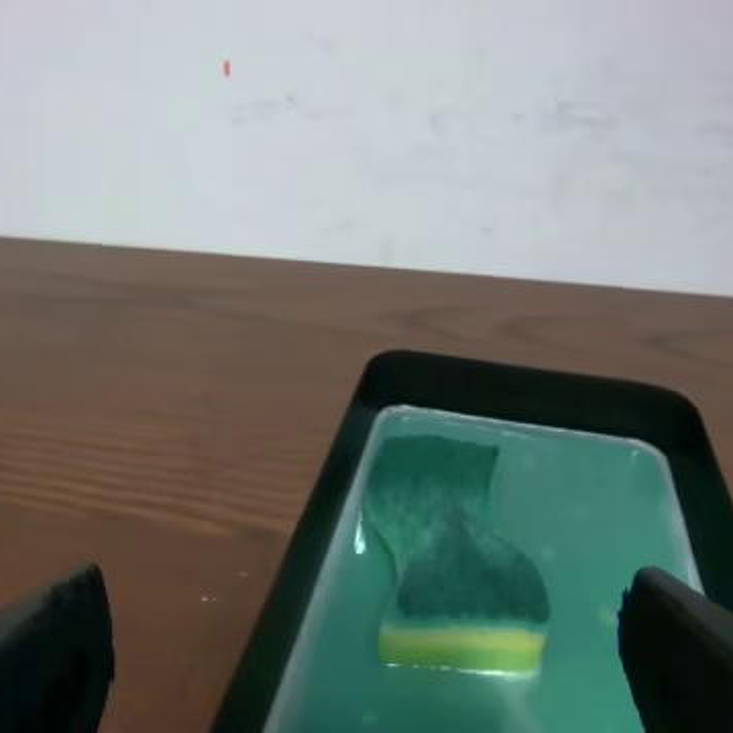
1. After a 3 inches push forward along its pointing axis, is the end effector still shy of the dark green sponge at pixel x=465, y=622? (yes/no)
yes
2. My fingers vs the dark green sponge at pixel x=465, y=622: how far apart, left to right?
Just about 37 millimeters right.
